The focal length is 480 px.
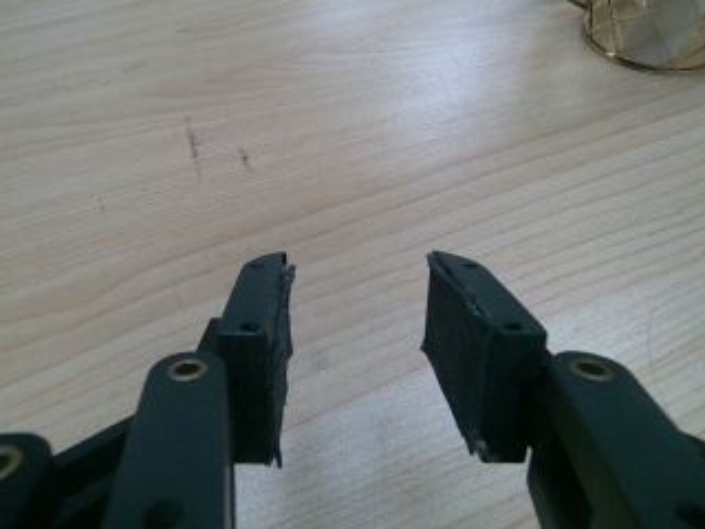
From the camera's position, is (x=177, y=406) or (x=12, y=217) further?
(x=12, y=217)

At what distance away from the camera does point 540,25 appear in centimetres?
27.1

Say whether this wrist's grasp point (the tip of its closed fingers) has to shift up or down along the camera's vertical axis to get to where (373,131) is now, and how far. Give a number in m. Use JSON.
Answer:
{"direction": "up", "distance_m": 0.063}

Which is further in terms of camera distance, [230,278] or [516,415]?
[230,278]

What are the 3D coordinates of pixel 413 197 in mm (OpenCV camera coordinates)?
(24, -27, 198)

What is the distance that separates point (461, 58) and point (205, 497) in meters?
0.25

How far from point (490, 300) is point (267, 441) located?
0.147 feet

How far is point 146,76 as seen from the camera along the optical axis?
24.5 cm

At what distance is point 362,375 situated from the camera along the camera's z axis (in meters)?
0.15

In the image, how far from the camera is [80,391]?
0.15m

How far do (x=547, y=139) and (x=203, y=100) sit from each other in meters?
0.16

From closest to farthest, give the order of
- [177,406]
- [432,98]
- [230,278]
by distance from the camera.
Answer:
[177,406] → [230,278] → [432,98]

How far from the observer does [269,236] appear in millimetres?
186

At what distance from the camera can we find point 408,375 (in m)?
0.15

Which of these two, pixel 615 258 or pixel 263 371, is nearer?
pixel 263 371

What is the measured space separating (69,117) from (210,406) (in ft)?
0.73

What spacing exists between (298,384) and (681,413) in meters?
0.12

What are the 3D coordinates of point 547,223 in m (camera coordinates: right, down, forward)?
(0.074, -0.016, 0.191)

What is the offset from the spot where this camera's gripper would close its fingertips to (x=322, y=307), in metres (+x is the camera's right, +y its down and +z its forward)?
(-0.010, 0.013, 0.057)

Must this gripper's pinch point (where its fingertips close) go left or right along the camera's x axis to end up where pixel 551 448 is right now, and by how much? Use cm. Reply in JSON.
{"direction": "right", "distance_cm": 2.9}

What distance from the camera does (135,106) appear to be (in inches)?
9.05

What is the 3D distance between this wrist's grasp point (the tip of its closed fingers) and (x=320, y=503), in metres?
0.07

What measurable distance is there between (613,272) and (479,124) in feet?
0.29

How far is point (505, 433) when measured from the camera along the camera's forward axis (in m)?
0.08

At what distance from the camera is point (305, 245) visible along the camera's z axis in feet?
0.60

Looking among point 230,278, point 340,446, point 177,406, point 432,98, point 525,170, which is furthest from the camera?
point 432,98

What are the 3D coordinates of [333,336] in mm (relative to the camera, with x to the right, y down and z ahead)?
(-7, 24, 163)
